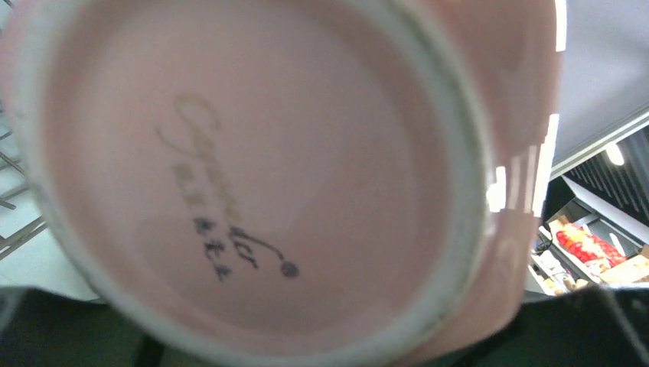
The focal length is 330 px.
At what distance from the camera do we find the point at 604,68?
1.584 ft

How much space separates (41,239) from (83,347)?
0.393 m

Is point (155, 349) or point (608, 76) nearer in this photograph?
point (155, 349)

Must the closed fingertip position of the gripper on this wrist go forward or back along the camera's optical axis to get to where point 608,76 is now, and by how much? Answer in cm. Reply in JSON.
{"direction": "forward", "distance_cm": 33.7}

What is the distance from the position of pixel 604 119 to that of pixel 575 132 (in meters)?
0.042

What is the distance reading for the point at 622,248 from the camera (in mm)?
1403

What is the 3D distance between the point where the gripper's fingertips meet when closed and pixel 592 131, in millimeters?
578

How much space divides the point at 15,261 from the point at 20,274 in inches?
0.55

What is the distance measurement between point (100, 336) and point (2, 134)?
46.0 cm

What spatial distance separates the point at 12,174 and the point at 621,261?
1.973 m

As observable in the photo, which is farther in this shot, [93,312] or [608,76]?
[608,76]

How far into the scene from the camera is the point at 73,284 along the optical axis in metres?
0.332

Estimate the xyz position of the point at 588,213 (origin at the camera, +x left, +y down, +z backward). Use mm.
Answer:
(-1173, 131, -1456)

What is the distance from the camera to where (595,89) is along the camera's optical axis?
495 mm

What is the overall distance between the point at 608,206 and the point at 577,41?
1.207 m

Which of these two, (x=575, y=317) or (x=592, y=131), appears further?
(x=592, y=131)

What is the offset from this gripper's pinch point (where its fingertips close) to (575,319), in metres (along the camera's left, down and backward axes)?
(-0.031, -0.002, 0.112)

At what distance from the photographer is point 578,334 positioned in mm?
37

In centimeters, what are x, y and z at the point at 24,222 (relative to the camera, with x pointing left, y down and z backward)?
(30.6, 3.9, -33.0)

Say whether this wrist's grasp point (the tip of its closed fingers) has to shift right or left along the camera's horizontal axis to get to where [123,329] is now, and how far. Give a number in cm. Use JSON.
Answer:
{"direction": "left", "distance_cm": 2.9}

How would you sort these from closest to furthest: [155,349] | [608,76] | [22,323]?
1. [22,323]
2. [155,349]
3. [608,76]

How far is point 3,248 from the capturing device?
0.302m

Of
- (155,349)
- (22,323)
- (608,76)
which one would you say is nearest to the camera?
(22,323)

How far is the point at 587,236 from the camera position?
1462mm

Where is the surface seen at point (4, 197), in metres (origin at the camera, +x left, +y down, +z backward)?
(0.323, 0.013, -0.327)

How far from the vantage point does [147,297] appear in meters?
0.035

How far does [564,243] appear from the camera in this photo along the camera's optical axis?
1487 millimetres
